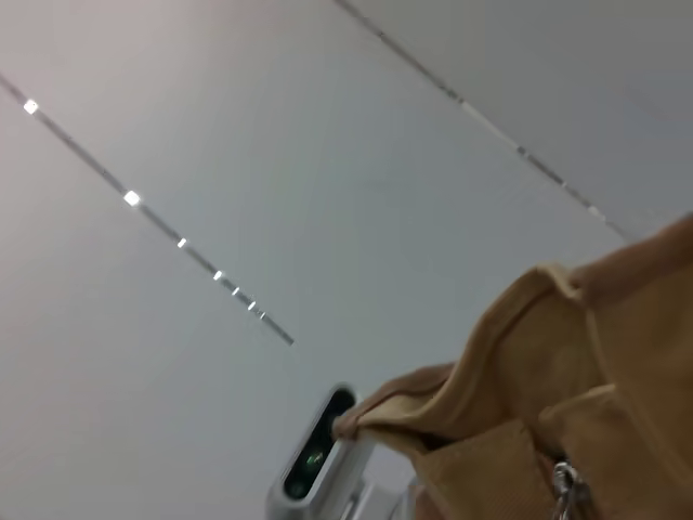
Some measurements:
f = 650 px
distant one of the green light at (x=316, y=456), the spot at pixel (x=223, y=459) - The spot at pixel (x=223, y=459).
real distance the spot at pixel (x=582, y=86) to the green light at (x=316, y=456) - 26 inches.
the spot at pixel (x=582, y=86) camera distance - 33 inches.
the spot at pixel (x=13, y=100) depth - 35 inches.
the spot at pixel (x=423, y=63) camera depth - 37 inches.
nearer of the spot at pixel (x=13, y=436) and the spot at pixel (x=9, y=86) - The spot at pixel (x=13, y=436).
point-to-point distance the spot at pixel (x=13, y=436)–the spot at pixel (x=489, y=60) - 30 inches.
